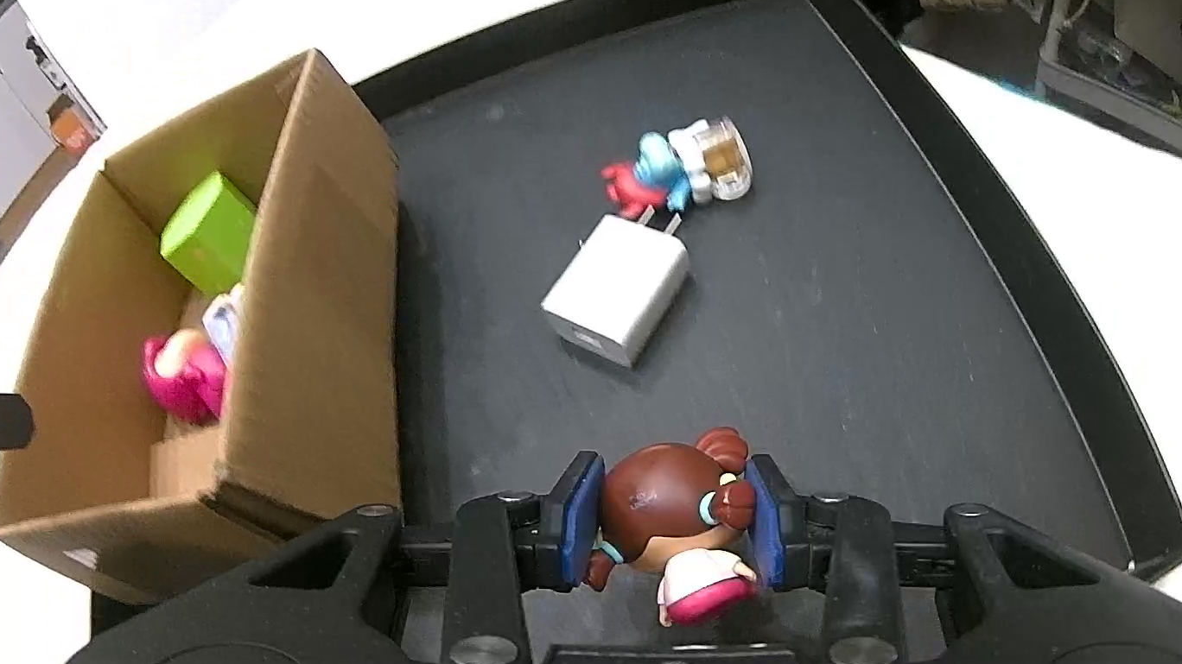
Which one is deeper in the image, the black tray seen at (874, 313) or the cardboard box seen at (322, 371)?
=> black tray
Determine the physical width of the white plug seen at (615, 290). In millimeters, please. A rough figure will do. Digits only.
=> 40
